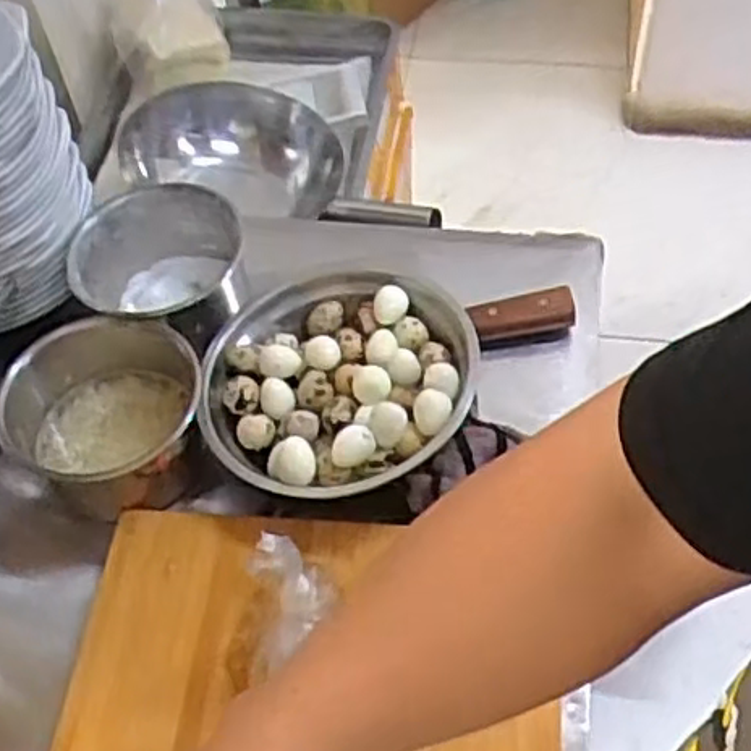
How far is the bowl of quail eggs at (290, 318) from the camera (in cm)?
69.3
